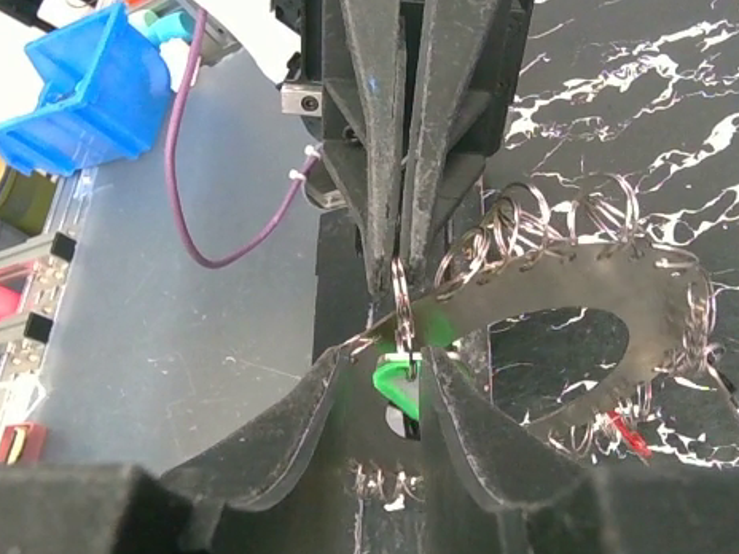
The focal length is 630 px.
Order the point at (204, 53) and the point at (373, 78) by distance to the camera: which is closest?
point at (373, 78)
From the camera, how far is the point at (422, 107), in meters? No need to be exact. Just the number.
0.15
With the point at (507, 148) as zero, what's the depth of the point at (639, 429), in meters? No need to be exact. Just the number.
-0.14
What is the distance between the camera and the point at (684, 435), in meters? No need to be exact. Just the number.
0.35
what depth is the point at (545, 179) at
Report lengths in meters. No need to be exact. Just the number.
0.48
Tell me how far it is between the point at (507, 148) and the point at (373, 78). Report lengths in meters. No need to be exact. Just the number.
0.37
